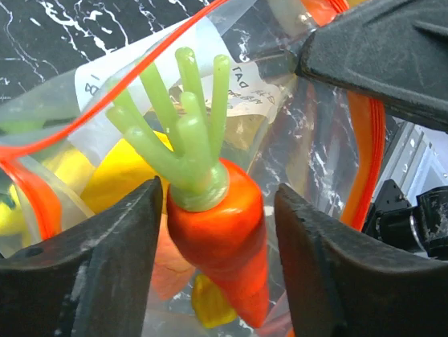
The orange carrot at (218, 234): nearer than 6 centimetres to the end effector's fingertips? Return a boolean. -> true
